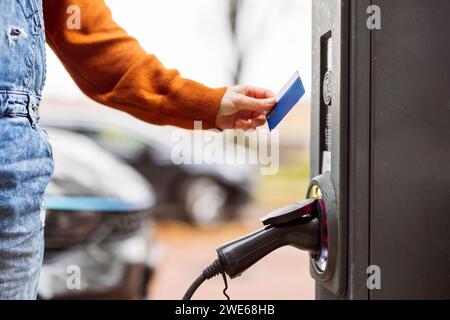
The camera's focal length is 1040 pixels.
[request] So how far is the blue credit card seen at 286,100 from the black charging connector seen at 267,241 (meters)? No need to be exact. Number only.
[reply] 0.2
[request] Give an estimate of the distance between the surface at 16,32 and the surface at 415,1. [meters] No need to be exact. Number only.
[reply] 0.6
[request] dist the surface at 338,147 to the surface at 449,207 (meters)? No need to be exact. Number only.
[reply] 0.2
[request] Could you estimate how far the surface at 338,147 is from the camera (meters)? No need to be exact. Number only.
[reply] 1.5
